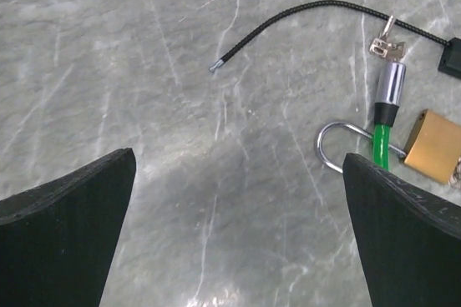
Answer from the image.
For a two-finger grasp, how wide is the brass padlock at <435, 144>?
0.049 m.
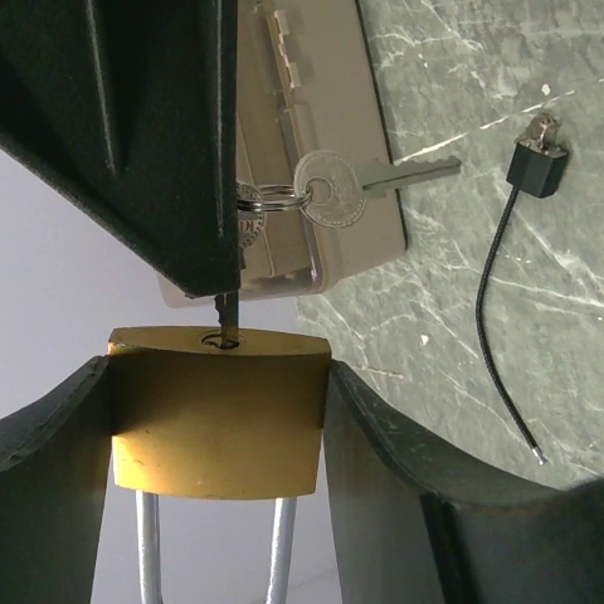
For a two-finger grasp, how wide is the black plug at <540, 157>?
0.035 m.
